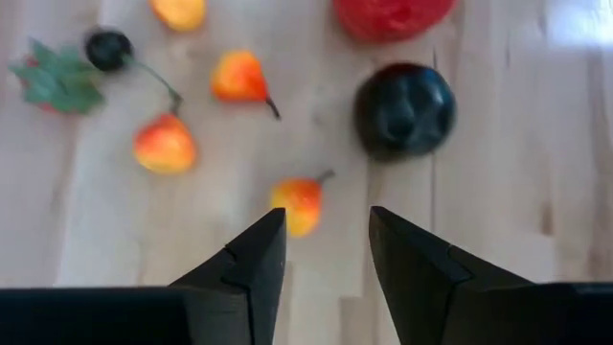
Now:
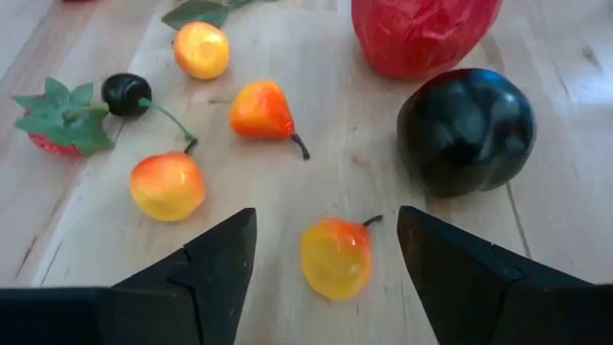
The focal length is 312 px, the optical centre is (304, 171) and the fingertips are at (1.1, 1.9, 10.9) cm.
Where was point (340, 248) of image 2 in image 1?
[299, 201]
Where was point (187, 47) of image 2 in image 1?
[163, 2]
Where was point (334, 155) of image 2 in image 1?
[300, 115]
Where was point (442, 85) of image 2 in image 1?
[393, 77]
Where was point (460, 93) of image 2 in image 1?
[403, 88]
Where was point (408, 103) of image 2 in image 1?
[367, 81]
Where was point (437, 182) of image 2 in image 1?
[376, 153]
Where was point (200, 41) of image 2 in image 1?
out of view
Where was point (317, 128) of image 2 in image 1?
[288, 87]
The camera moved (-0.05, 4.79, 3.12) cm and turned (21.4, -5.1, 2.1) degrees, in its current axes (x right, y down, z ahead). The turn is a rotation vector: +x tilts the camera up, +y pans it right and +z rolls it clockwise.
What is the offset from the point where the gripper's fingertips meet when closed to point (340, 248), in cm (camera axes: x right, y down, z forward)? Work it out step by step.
Same point in image 1: (299, 201)
Lens distortion: small
Corrected for the turn = (299, 201) rotated by (-21.4, 5.1, -2.1) degrees = (332, 329)
Disparity in y = 329 − 248 = 81 px
Pixels from centre = 329 − 171 = 158 px
Depth = (focal length × move down − pixels from centre × move ahead) ÷ disparity = (312 × 4.79 − 158 × 3.12) ÷ 81 = (1494.48 − 492.96) ÷ 81 = 1001.52 ÷ 81 = 12.4 cm
Right of the camera = (x − centre x) × depth ÷ focal length = (340 − 304) × 12.4 ÷ 312 = 1.4 cm
Down from the camera = (y − centre y) × depth ÷ focal length = (248 − 171) × 12.4 ÷ 312 = 3.1 cm
Offset = (right, down, depth) − fingertips = (1.4, 3.1, 12.4) − (1.1, 1.9, 10.9) = (0.3, 1.2, 1.5) cm
Between the fingers? maybe
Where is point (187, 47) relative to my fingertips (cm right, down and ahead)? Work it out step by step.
Same point in image 1: (163, 2)
Lens distortion: small
Corrected for the turn = (163, 2) rotated by (-21.4, 5.1, -2.1) degrees = (205, 139)
Disparity in y = 139 − 47 = 92 px
Pixels from centre = 139 − 171 = -32 px
Depth = (focal length × move down − pixels from centre × move ahead) ÷ disparity = (312 × 4.79 − (-32) × 3.12) ÷ 92 = (1494.48 − (-99.84)) ÷ 92 = 1594.32 ÷ 92 = 17.3 cm
Right of the camera = (x − centre x) × depth ÷ focal length = (187 − 304) × 17.3 ÷ 312 = -6.5 cm
Down from the camera = (y − centre y) × depth ÷ focal length = (47 − 171) × 17.3 ÷ 312 = -6.9 cm
Offset = (right, down, depth) − fingertips = (-6.5, -6.9, 17.3) − (1.1, 1.9, 10.9) = (-7.6, -8.8, 6.4) cm
Between the fingers? no
